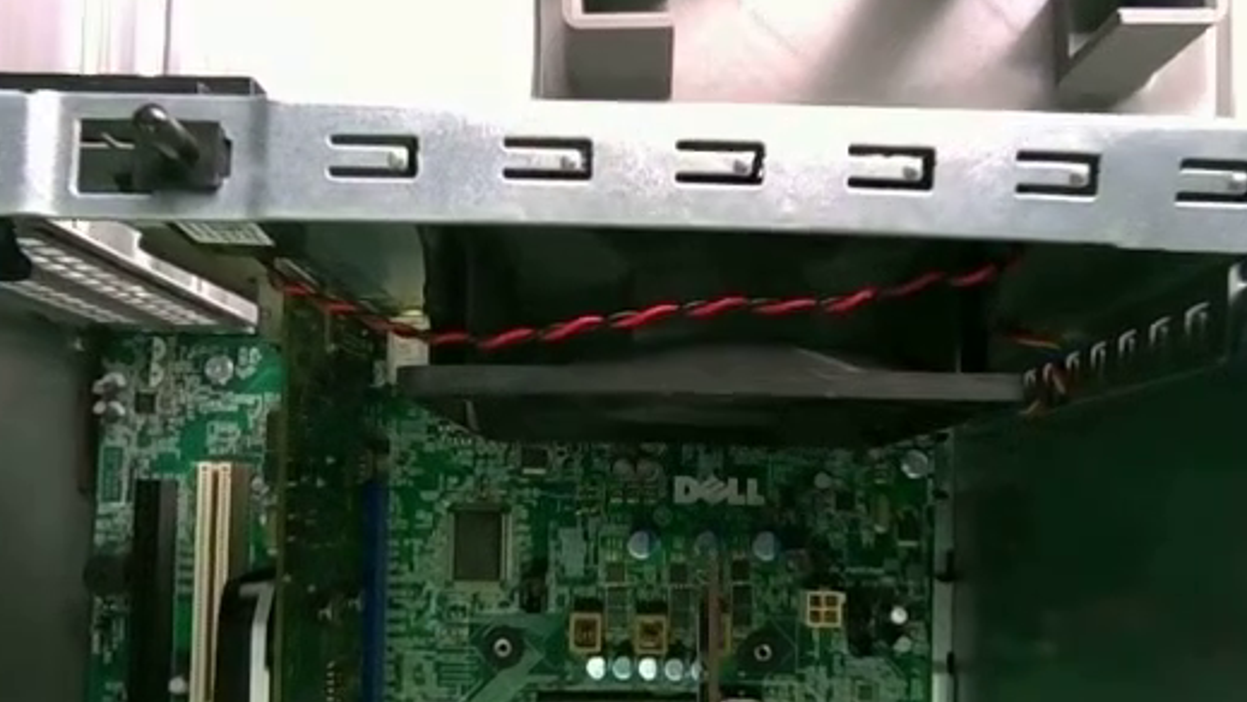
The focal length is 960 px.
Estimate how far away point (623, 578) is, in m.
0.275
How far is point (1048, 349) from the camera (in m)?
0.216
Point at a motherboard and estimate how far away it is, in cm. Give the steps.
Location: (546, 657)
Edge pixels: (90, 682), (929, 692)
Apparent span = √((929 − 90)² + (692 − 682)²) = 839 px
Real span ≈ 24.2 cm
Distance from the camera = focal length × real span / apparent span = 960 × 24.2 / 839 = 27.7 cm
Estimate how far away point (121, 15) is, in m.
0.293
